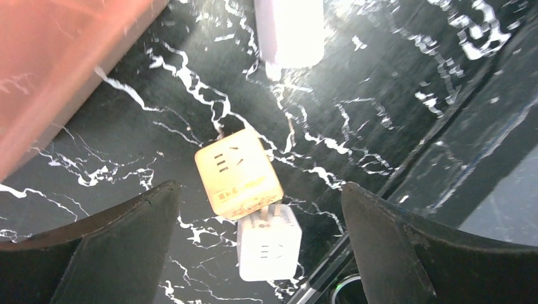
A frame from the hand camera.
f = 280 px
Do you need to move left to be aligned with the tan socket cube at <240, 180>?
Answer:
yes
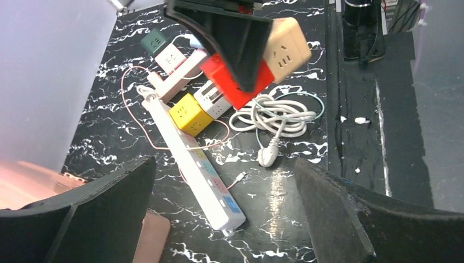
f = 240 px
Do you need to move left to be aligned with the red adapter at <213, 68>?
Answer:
yes
